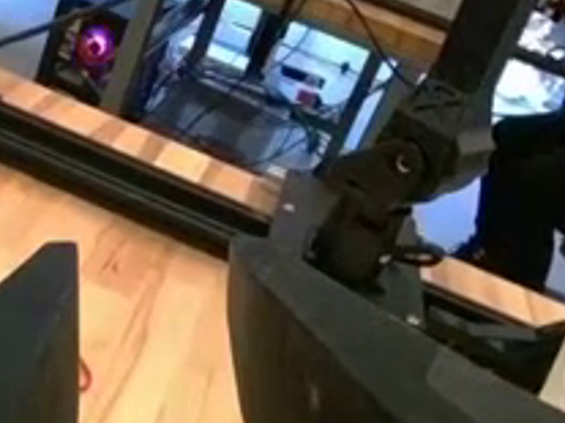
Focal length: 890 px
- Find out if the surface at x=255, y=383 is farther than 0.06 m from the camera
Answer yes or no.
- Yes
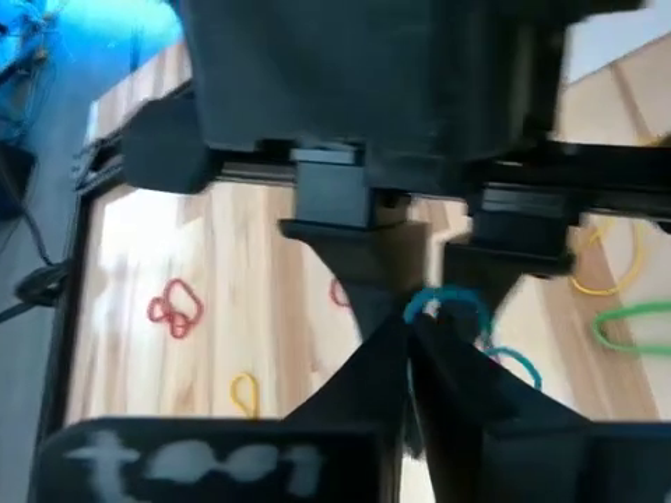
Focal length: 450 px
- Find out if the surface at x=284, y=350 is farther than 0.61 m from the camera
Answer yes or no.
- No
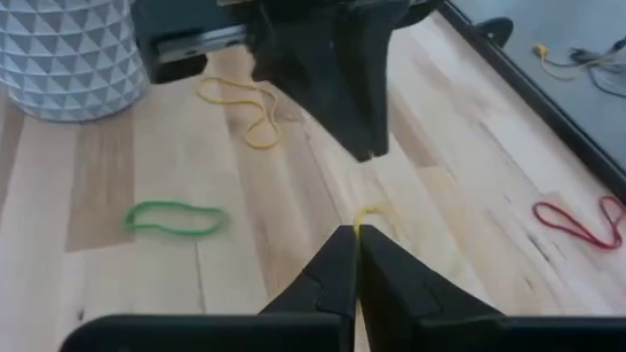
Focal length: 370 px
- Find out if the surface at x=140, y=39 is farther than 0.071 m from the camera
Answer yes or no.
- Yes
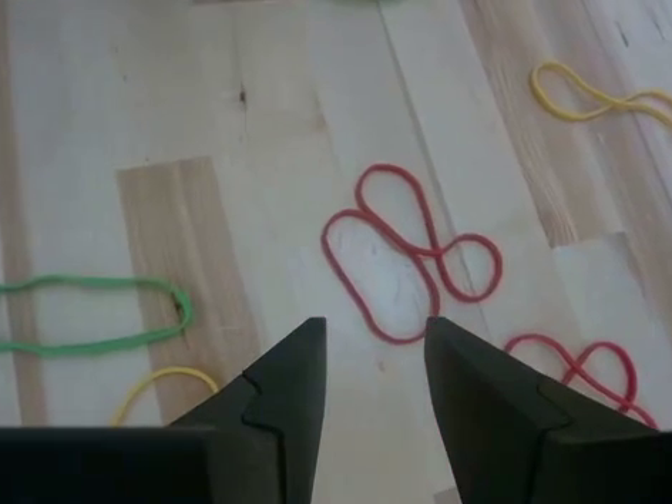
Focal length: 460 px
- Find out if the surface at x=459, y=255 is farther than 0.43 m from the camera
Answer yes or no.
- No
